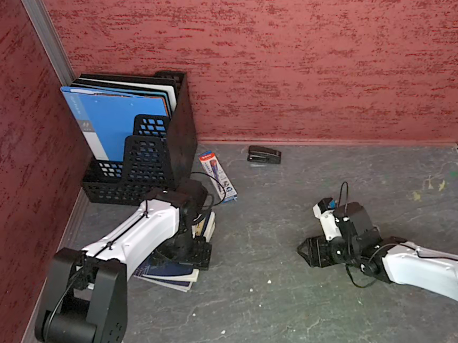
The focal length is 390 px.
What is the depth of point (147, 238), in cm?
57.4
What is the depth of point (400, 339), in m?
0.86
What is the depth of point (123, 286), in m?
0.49
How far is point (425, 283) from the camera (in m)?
0.60
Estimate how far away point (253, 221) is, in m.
1.05
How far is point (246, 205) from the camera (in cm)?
108.9
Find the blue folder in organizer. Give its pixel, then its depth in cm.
(106, 119), 94.0 cm
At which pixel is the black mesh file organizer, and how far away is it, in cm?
(162, 149), 88.2 cm
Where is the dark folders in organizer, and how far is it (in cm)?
(115, 83), 92.6 cm
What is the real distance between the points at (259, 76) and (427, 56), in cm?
45.1
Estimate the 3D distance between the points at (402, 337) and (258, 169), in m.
0.59
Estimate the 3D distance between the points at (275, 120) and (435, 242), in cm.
57.4
